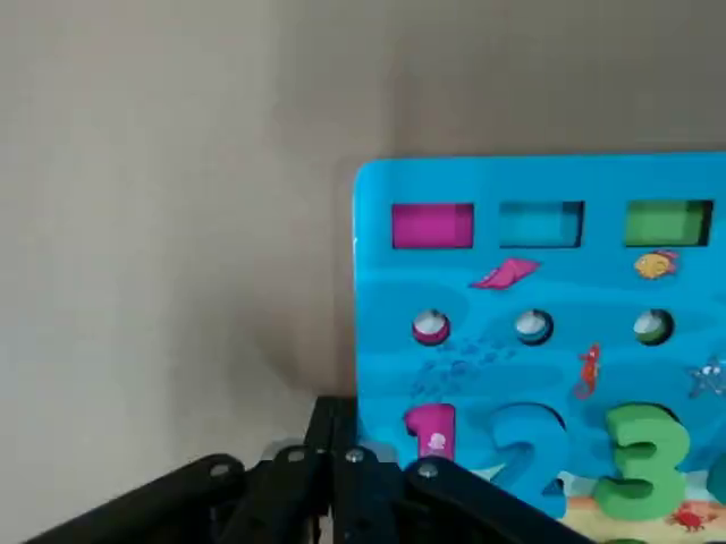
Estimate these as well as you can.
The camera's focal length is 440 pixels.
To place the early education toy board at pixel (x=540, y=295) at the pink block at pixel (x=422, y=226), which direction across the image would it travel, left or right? left
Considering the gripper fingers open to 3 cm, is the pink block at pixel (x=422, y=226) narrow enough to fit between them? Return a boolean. true
